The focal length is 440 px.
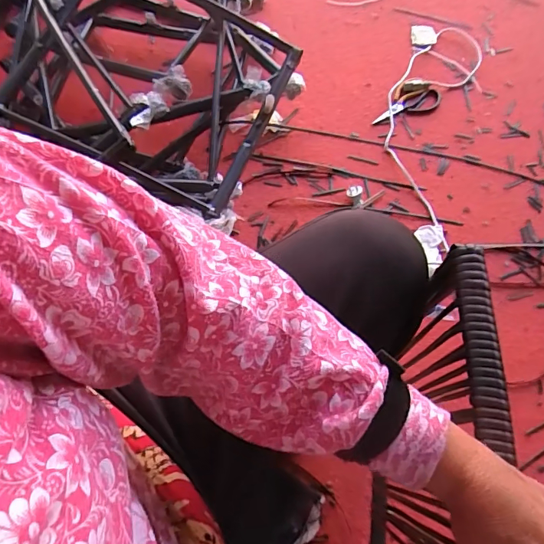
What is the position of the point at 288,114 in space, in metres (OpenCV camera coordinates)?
(0.040, -0.384, 1.084)

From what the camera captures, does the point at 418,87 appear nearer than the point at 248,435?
No

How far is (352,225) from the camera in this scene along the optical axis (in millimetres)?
427

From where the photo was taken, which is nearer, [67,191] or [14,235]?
[14,235]

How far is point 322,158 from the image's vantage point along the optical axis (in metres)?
1.031

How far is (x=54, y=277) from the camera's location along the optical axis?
0.192 metres

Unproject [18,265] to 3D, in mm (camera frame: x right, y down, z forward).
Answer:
(-103, -3, 180)

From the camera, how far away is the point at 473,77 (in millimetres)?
1141

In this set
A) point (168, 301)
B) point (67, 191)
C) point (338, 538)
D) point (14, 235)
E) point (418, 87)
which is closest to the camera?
point (14, 235)

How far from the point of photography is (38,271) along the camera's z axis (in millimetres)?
186

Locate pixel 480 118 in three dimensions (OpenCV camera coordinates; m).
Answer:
(0.514, -0.378, 1.093)

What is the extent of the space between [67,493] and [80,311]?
0.078 metres

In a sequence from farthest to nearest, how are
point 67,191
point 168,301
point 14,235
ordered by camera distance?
point 168,301
point 67,191
point 14,235

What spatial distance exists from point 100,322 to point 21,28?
1.136m

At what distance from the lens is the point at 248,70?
38.28 inches

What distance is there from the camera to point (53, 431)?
206mm

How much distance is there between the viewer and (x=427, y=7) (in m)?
1.240

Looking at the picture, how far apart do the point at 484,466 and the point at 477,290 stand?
6.41 inches

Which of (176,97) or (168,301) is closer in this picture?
(168,301)

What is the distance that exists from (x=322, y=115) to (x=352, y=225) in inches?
28.53

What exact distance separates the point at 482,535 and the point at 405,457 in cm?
6.9

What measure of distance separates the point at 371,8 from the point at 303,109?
433mm

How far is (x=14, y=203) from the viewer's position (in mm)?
180
